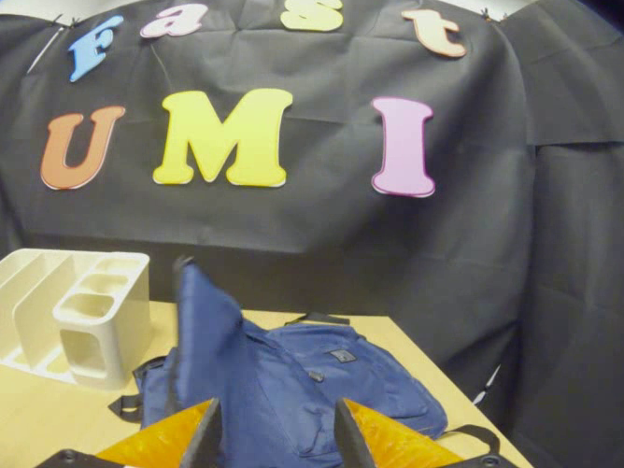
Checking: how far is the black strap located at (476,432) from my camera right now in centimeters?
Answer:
32.1
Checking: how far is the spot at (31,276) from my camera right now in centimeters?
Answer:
43.2
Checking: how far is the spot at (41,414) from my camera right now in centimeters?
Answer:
23.1
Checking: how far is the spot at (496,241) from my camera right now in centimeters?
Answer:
74.7
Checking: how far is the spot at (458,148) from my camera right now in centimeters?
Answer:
73.9
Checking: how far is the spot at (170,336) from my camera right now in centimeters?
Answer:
56.5
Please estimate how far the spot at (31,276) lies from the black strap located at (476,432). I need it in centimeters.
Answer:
88.5
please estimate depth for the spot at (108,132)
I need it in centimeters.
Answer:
71.9
